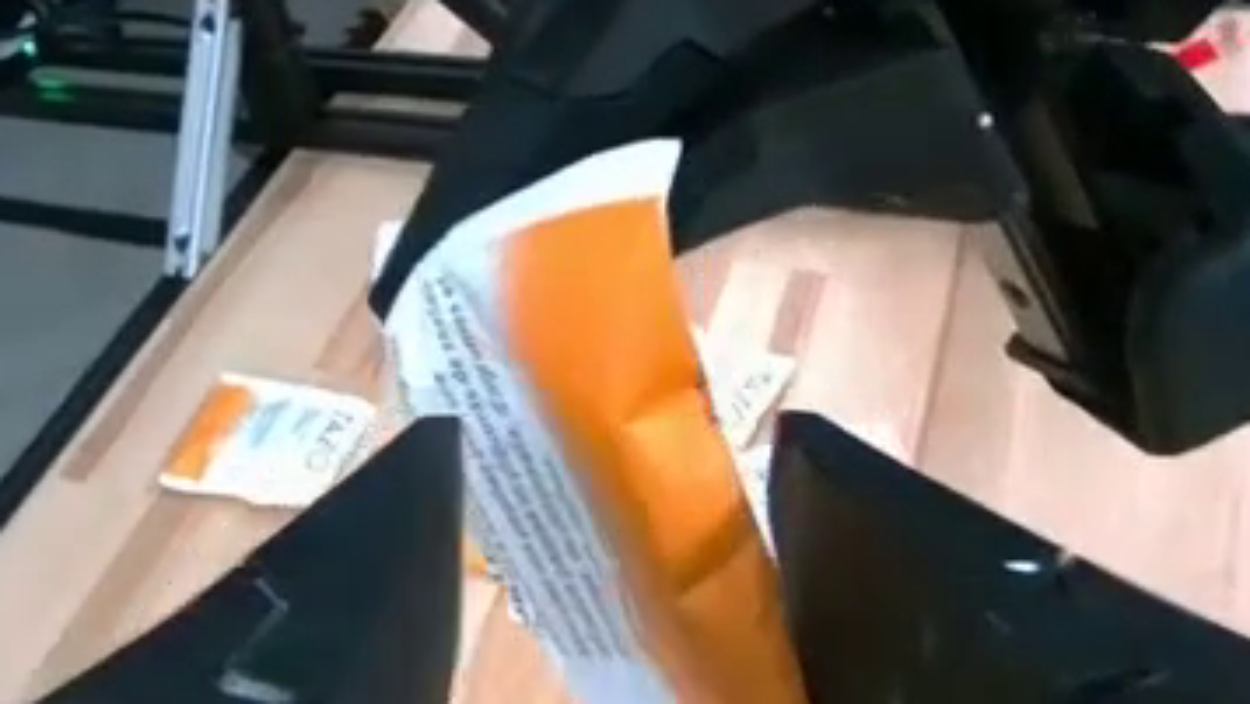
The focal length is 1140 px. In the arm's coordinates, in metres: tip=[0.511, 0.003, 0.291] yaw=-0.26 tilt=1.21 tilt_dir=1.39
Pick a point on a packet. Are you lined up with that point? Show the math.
Packet: at (540, 330)
Going straight down, the gripper lands at: (639, 472)
Gap right in the picture ≈ -0.007 m
Gap up in the picture ≈ 0.005 m
Picture right, in the arm's axes = (cos(yaw), sin(yaw)) = (cos(-0.26), sin(-0.26)) = (0.966, -0.257)
Picture up, in the arm's axes = (-sin(yaw), cos(yaw)) = (0.257, 0.966)
Move = gap right × picture right + gap up × picture up = -0.007 × (0.966, -0.257) + 0.005 × (0.257, 0.966) = (-0.005, 0.007) m
Goal = tip + move = (0.511, 0.003) + (-0.005, 0.007) = (0.506, 0.010) m
Distance to move = √((-0.005)² + 0.007²) = 0.009 m
Lined up (within 0.02 m)? 0.009 < 0.02, so yes
